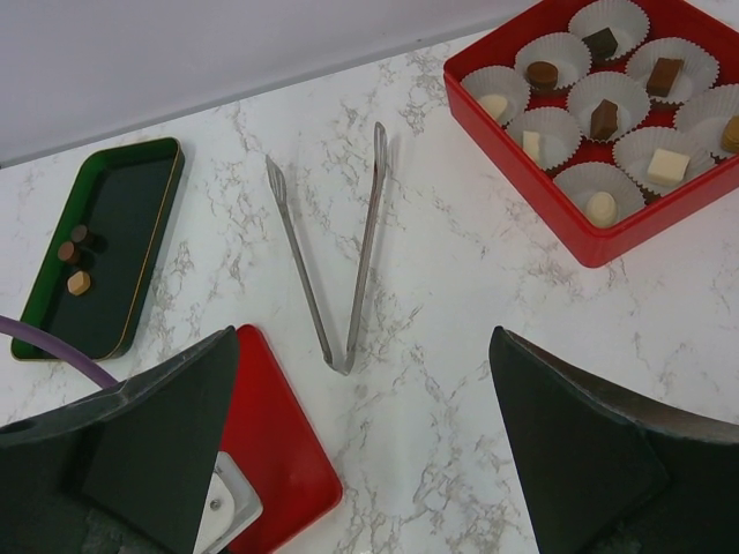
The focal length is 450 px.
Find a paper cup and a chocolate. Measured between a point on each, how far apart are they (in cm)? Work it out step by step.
Paper cup: at (606, 85), depth ≈ 42.5 cm
Chocolate: at (665, 72), depth ≈ 41.8 cm
Gap in the image plane ≈ 5.3 cm
Depth gap = 42.5 − 41.8 = 0.7 cm
Total distance = √(gap in the image plane² + depth gap²) = √(5.3² + 0.7²) = 5.3 cm
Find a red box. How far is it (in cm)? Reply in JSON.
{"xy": [673, 17], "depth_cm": 41.1}
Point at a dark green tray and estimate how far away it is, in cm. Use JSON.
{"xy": [121, 196], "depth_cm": 63.7}
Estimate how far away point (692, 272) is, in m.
0.364
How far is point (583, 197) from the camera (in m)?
0.408
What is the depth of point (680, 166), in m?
0.381
